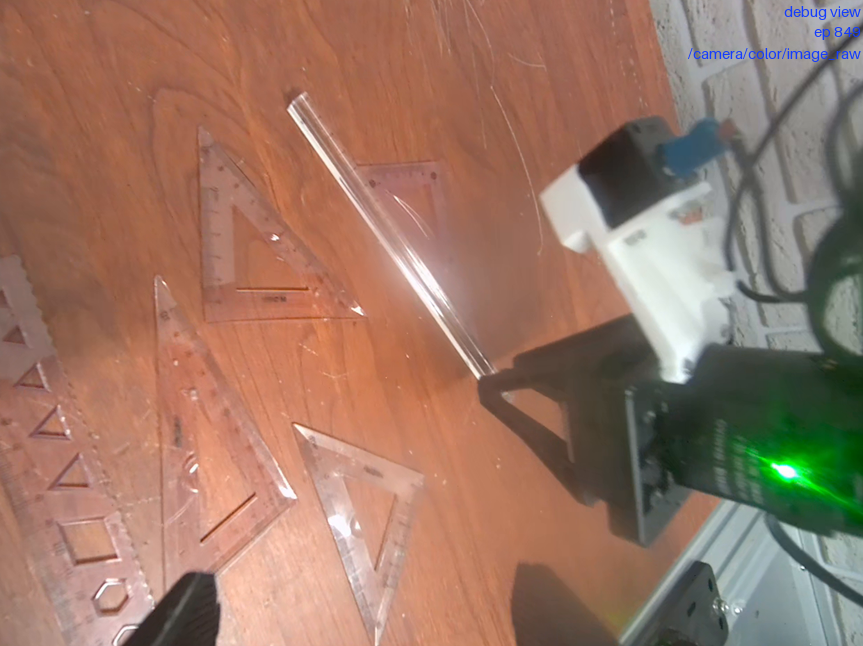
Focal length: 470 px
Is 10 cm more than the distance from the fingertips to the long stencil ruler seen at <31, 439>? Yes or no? No.
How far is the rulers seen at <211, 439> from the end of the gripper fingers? 13.7 cm.
